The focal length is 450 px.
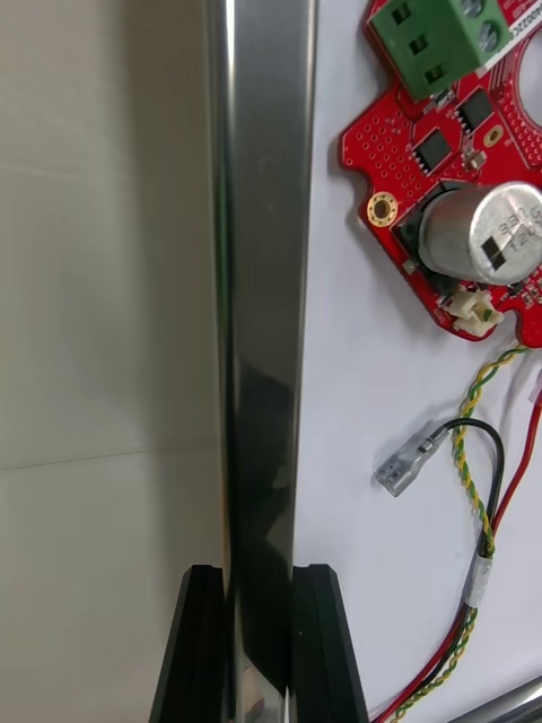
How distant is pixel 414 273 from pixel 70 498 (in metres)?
0.116

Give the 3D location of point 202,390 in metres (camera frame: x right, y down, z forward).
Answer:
(-0.016, 0.008, 0.122)

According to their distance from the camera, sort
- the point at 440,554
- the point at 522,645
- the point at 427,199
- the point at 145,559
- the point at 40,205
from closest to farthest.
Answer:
the point at 40,205
the point at 427,199
the point at 145,559
the point at 440,554
the point at 522,645

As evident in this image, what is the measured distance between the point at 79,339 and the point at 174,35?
6.8cm

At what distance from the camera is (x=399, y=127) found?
0.349 ft

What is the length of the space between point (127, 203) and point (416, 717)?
0.278m

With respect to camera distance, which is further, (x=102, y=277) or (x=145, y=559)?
(x=145, y=559)

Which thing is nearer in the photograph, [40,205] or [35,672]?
[40,205]

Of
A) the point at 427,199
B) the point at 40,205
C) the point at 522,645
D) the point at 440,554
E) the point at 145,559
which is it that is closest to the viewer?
the point at 40,205

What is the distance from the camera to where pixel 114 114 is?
90mm

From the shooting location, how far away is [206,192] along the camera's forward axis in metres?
0.101

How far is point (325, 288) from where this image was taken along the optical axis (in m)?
0.121

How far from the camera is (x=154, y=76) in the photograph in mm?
89

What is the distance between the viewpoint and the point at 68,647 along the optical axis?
0.492 feet

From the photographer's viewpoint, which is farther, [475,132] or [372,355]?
[372,355]

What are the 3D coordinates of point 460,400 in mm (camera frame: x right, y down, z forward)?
(67, 13, 149)

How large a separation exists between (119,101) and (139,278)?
3.7cm

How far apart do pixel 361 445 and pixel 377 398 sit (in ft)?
0.057

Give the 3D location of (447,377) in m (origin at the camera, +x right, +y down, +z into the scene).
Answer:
(0.060, 0.005, 0.144)

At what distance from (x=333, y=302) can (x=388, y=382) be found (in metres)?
0.034

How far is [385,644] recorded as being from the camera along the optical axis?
19.5 cm

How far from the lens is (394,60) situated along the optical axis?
0.325 feet

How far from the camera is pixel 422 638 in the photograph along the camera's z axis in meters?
0.201
